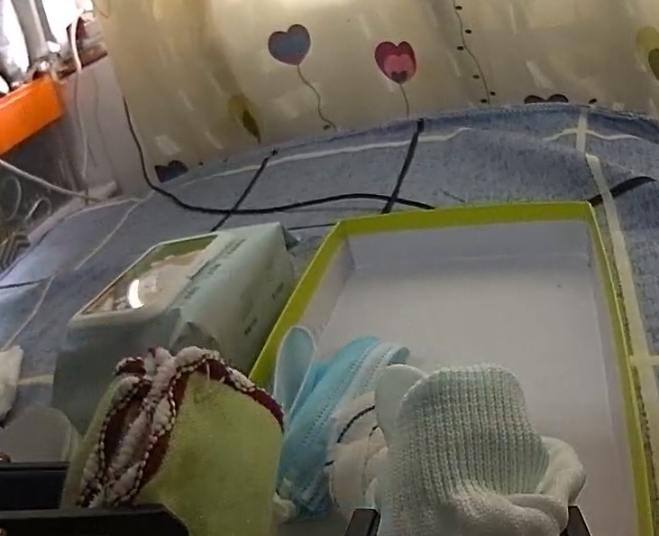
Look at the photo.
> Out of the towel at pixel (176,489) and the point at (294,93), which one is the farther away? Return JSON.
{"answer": "point at (294,93)"}
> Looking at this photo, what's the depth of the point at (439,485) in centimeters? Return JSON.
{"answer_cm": 9.7}
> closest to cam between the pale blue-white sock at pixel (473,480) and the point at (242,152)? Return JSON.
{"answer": "pale blue-white sock at pixel (473,480)"}
